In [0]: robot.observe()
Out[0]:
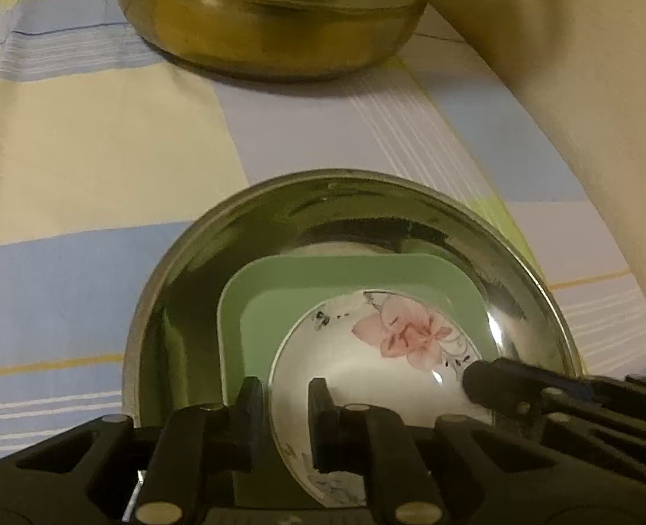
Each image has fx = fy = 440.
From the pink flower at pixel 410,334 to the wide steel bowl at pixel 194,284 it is 10.0 cm.
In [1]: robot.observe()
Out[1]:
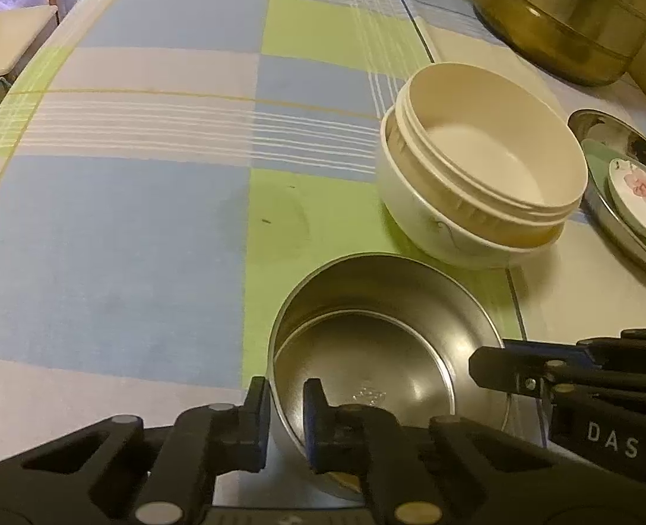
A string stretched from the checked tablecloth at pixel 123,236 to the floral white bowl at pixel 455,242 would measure 18.6 cm.
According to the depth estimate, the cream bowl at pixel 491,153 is 29.0 cm from the camera.
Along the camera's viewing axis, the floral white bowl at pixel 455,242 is 22.1 cm out.
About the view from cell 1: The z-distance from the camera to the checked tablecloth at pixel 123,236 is 24.2 cm.
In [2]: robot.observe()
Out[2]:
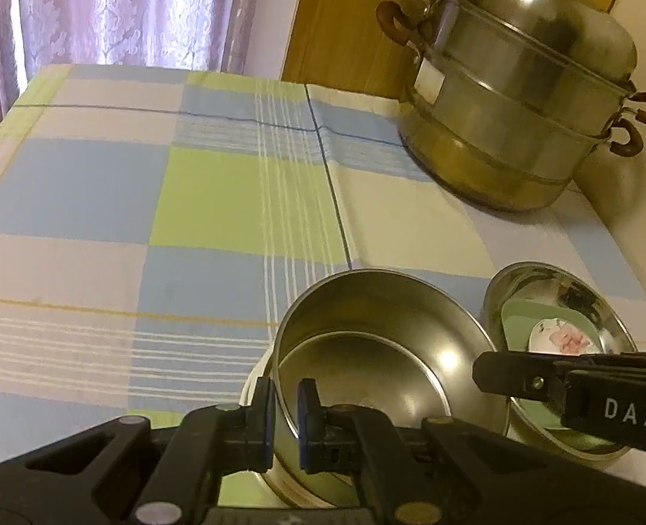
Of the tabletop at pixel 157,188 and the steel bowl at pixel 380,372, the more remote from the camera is the tabletop.
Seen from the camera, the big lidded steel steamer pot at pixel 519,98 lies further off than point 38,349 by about 15.0 cm.
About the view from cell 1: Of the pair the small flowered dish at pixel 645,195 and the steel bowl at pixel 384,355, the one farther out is the small flowered dish.
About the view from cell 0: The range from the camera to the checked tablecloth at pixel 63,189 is 21.8 cm.
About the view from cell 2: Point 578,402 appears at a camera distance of 12.4 cm.
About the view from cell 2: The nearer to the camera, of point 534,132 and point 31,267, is point 31,267.
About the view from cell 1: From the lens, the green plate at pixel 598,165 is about 39.8 cm away.
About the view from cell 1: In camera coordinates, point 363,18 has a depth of 45.7 cm.
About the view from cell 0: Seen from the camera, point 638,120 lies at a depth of 29.4 cm.
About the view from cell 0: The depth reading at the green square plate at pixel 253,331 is 20.1 cm.
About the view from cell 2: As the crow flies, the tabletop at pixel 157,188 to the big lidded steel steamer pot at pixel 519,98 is 38.5 cm.
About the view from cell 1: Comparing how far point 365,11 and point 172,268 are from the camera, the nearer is point 172,268.
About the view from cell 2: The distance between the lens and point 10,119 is 42.0 cm.
